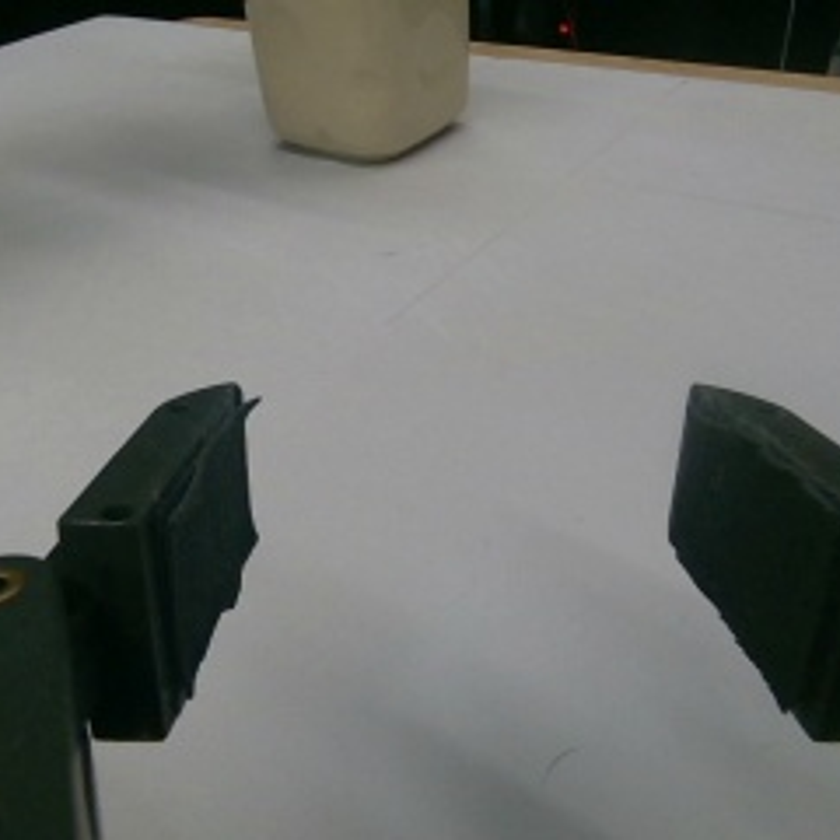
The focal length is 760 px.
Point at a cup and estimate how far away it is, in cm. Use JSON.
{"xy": [362, 78], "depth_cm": 31.5}
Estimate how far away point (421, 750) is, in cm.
13.4
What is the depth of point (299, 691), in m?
0.145
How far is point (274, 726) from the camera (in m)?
0.140
